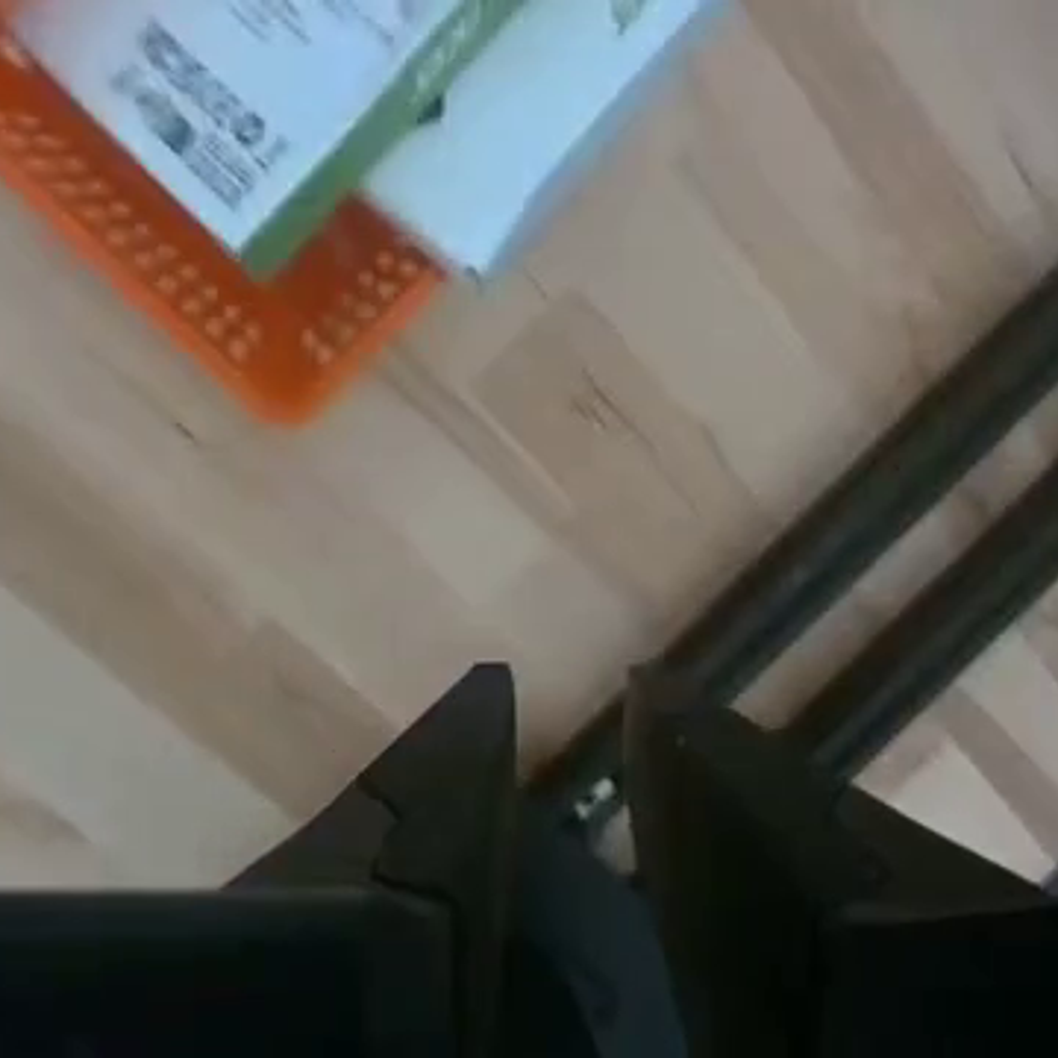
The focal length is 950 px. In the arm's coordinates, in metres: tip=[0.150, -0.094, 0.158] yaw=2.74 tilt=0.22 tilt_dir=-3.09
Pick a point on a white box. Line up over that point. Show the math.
White box: pixel (480, 174)
Where the gripper would land: (398, 437)
Gap right in the picture ≈ 0.011 m
Gap up in the picture ≈ 0.066 m
Picture right, in the arm's axes = (cos(yaw), sin(yaw)) = (cos(2.74), sin(2.74)) = (-0.920, 0.391)
Picture up, in the arm's axes = (-sin(yaw), cos(yaw)) = (-0.391, -0.920)
Move = gap right · picture right + gap up · picture up = 0.011 · (-0.920, 0.391) + 0.066 · (-0.391, -0.920) = (-0.036, -0.056) m
Goal = tip + move = (0.150, -0.094) + (-0.036, -0.056) = (0.114, -0.150) m
Length of the move = √((-0.036)² + (-0.056)²) = 0.067 m
Lined up to begin with (within 0.02 m)? 0.067 ≥ 0.02, so no
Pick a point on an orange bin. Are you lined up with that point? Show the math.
Orange bin: pixel (289, 333)
Where the gripper would land: (398, 437)
Gap right in the picture ≈ -0.030 m
Gap up in the picture ≈ 0.033 m
Picture right, in the arm's axes = (cos(yaw), sin(yaw)) = (cos(2.74), sin(2.74)) = (-0.920, 0.391)
Picture up, in the arm's axes = (-sin(yaw), cos(yaw)) = (-0.391, -0.920)
Move = gap right · picture right + gap up · picture up = -0.030 · (-0.920, 0.391) + 0.033 · (-0.391, -0.920) = (0.015, -0.042) m
Goal = tip + move = (0.150, -0.094) + (0.015, -0.042) = (0.165, -0.136) m
Length of the move = √(0.015² + (-0.042)²) = 0.045 m
Lined up (within 0.02 m)? 0.045 ≥ 0.02, so no
